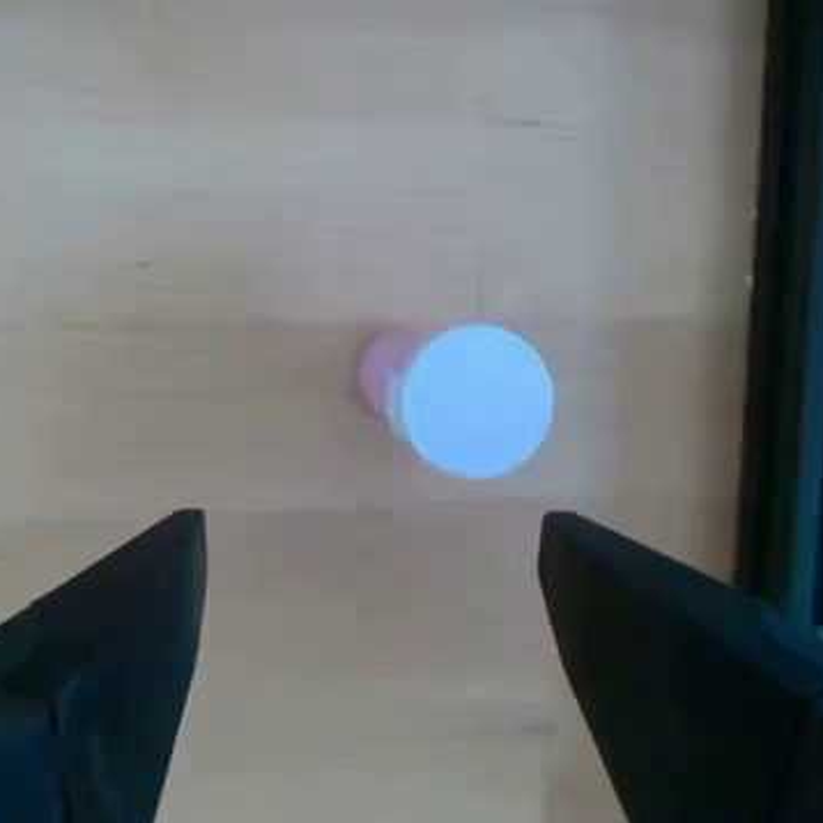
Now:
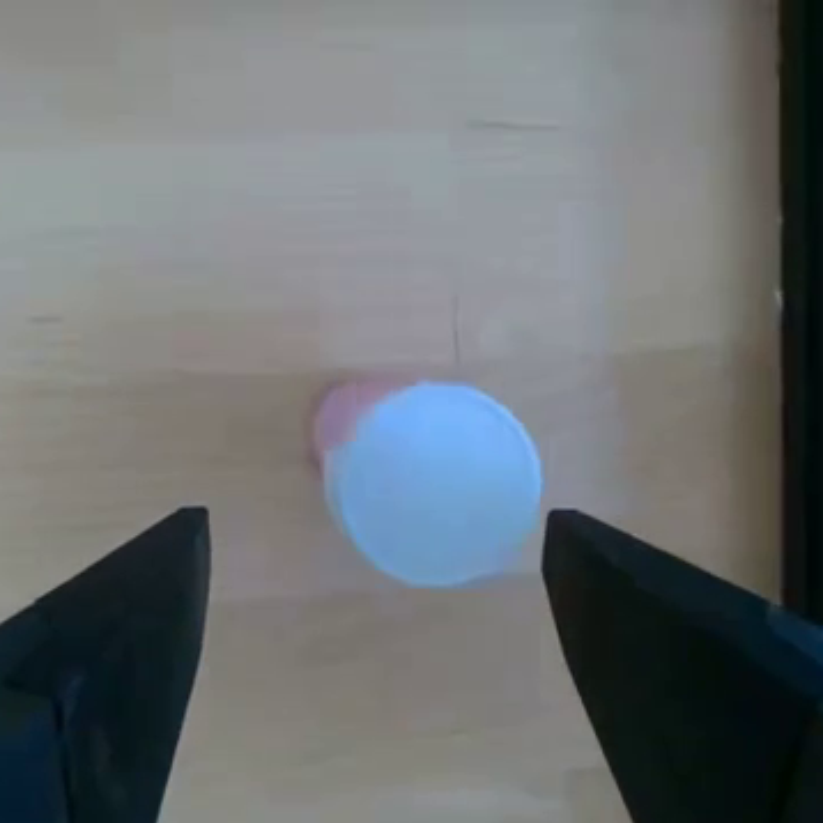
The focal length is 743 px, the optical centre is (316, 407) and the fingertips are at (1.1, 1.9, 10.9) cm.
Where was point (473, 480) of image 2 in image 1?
[504, 399]
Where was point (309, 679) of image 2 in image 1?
[333, 579]
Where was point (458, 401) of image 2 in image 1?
[498, 339]
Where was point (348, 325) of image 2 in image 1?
[386, 283]
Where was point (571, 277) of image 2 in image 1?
[577, 253]
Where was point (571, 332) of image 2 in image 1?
[573, 300]
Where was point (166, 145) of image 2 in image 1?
[242, 124]
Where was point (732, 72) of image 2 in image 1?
[721, 87]
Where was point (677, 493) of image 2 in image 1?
[656, 441]
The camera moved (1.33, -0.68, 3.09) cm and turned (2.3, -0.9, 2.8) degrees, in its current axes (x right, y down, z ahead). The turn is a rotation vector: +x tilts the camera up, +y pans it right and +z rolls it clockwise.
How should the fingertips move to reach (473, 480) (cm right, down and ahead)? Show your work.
In image 1: (504, 399)
Lens distortion: small
Without the rotation = (504, 399) rotated by (-2.3, 0.9, -2.8) degrees = (517, 419)
Shift in y = 419 − 480 = -61 px
Pixels from centre = 419 − 407 = 12 px
Depth = (focal length × move down − pixels from centre × move ahead) / shift = (743 × (-0.68) − 12 × 3.09) / (-61) = (-505.24 − 37.08) / (-61) = -542.32 / (-61) = 8.9 cm
Right of the camera = (x − centre x) × depth / focal length = (473 − 316) × 8.9 / 743 = 1.9 cm
Down from the camera = (y − centre y) × depth / focal length = (480 − 407) × 8.9 / 743 = 0.9 cm
From the fingertips = (right, down, depth) − fingertips = (1.9, 0.9, 8.9) − (1.1, 1.9, 10.9) = (0.8, -1.0, -2.0) cm
If I closed now, would that point be between the fingertips? maybe
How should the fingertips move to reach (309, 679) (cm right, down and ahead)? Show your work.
In image 1: (333, 579)
Lens distortion: small
Without the rotation = (333, 579) rotated by (-2.3, 0.9, -2.8) degrees = (354, 609)
Shift in y = 609 − 679 = -70 px
Pixels from centre = 609 − 407 = 202 px
Depth = (focal length × move down − pixels from centre × move ahead) / shift = (743 × (-0.68) − 202 × 3.09) / (-70) = (-505.24 − 624.18) / (-70) = -1129.42 / (-70) = 16.1 cm
Right of the camera = (x − centre x) × depth / focal length = (309 − 316) × 16.1 / 743 = -0.2 cm
Down from the camera = (y − centre y) × depth / focal length = (679 − 407) × 16.1 / 743 = 5.9 cm
From the fingertips = (right, down, depth) − fingertips = (-0.2, 5.9, 16.1) − (1.1, 1.9, 10.9) = (-1.3, 4.0, 5.2) cm
If I closed now, would that point be between the fingertips? no
